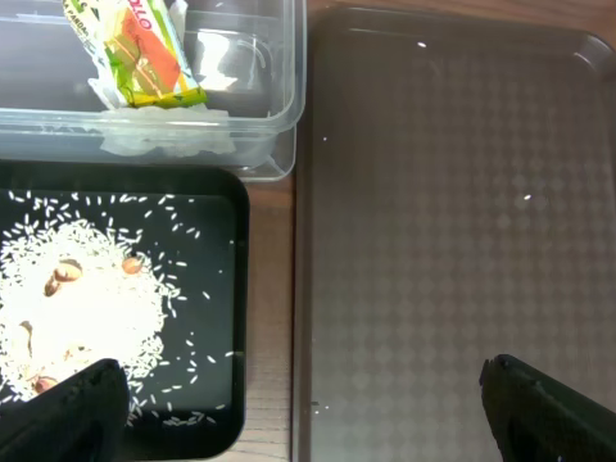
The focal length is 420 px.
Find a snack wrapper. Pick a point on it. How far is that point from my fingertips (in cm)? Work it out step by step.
Where the fingertips would meet: pixel (298, 379), depth ≈ 9.5 cm
Snack wrapper: pixel (123, 27), depth ≈ 25.0 cm
Forward = object depth - fingertip depth = 25.0 - 9.5 = 15.5 cm
Right of the fingertips ≈ -10.7 cm
Down from the fingertips ≈ -15.7 cm
Total distance = √(forward² + right² + down²) = √(15.5² + (-10.7)² + (-15.7)²) = 24.5 cm
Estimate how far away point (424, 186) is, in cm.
34.3
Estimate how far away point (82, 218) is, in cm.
30.4
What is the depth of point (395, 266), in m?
0.329
